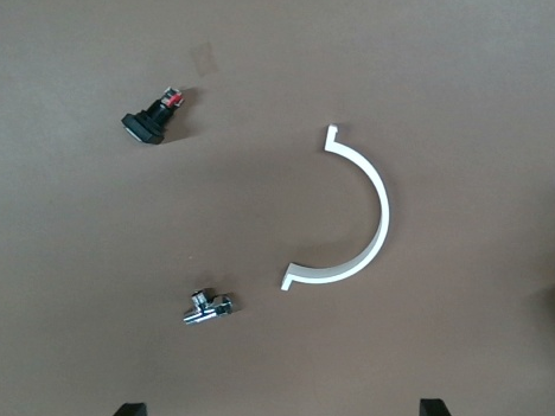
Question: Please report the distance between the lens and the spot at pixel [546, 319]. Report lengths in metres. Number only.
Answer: 0.510

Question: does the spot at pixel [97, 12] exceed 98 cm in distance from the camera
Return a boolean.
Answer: False

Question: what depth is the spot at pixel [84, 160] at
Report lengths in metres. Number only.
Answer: 0.545

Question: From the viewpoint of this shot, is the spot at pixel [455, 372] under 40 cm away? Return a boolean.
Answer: False

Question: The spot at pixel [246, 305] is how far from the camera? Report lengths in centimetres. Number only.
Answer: 56.5

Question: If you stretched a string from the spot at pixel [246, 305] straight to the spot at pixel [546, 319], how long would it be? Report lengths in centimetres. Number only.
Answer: 36.0

